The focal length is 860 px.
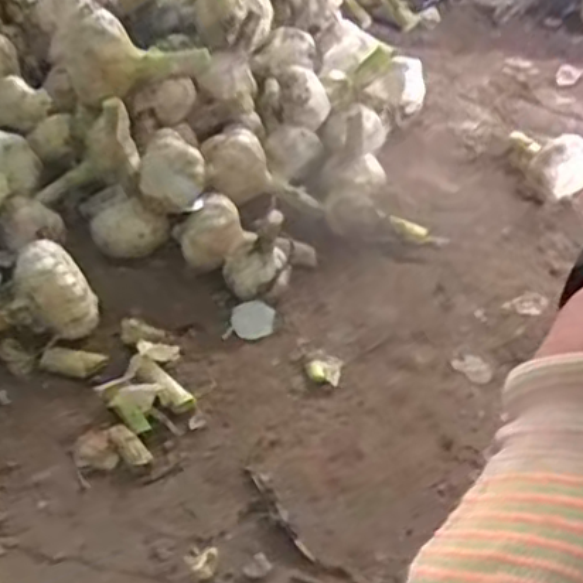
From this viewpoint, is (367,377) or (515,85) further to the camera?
(515,85)

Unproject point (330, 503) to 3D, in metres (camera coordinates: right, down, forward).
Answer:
(0.024, 0.131, 0.523)

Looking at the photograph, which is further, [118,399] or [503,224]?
[503,224]

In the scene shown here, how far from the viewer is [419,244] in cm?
74.7

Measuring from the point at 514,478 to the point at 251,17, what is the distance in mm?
650

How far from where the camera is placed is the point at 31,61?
32.80 inches

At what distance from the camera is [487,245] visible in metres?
0.75

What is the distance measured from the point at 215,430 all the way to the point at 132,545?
0.10 metres

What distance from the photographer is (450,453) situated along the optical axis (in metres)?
0.55

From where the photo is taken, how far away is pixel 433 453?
0.55 meters

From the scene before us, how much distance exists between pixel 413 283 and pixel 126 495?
0.30 meters

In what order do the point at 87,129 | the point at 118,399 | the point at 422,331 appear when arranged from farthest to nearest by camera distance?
the point at 87,129
the point at 422,331
the point at 118,399

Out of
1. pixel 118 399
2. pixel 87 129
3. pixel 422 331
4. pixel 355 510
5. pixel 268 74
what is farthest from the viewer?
pixel 268 74

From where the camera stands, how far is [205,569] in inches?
18.80

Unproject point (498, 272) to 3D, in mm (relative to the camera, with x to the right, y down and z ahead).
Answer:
(168, -15, 707)

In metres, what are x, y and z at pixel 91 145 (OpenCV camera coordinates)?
(-0.167, -0.120, 0.739)

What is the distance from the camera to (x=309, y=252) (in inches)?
28.35

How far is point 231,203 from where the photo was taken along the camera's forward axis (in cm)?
69.6

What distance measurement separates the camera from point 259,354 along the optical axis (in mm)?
638

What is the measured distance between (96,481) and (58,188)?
0.957 feet

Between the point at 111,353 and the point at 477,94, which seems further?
the point at 477,94

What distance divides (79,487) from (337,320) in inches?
9.27

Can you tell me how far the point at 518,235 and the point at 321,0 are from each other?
0.38 metres
